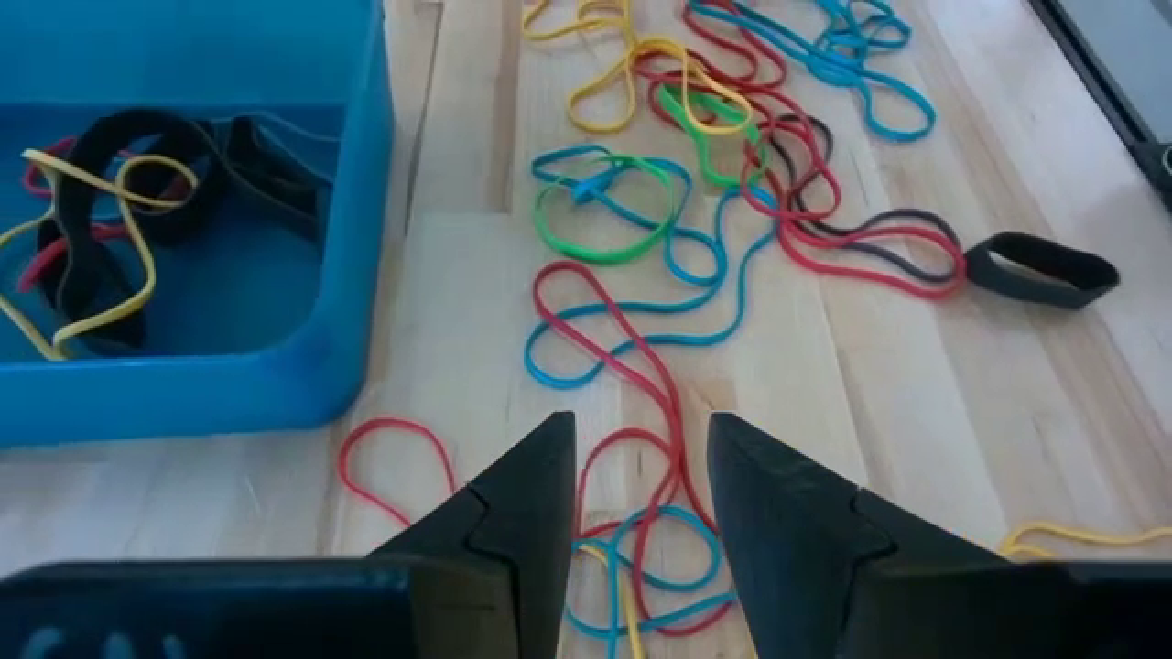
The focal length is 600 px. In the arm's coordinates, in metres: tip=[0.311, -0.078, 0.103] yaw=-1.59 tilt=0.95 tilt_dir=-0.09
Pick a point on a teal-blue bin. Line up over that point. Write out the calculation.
Teal-blue bin: pixel (249, 363)
Going straight down, the gripper lands at: (594, 563)
Gap right in the picture ≈ -0.092 m
Gap up in the picture ≈ 0.030 m
Picture right, in the arm's axes = (cos(yaw), sin(yaw)) = (cos(-1.59), sin(-1.59)) = (-0.019, -1.000)
Picture up, in the arm's axes = (-sin(yaw), cos(yaw)) = (1.000, -0.019)
Move = gap right × picture right + gap up × picture up = -0.092 × (-0.019, -1.000) + 0.030 × (1.000, -0.019) = (0.032, 0.091) m
Target = tip + move = (0.311, -0.078) + (0.032, 0.091) = (0.343, 0.013) m
Distance to move = √(0.032² + 0.091²) = 0.096 m
Lined up before the move (within 0.02 m)? 0.096 ≥ 0.02, so no
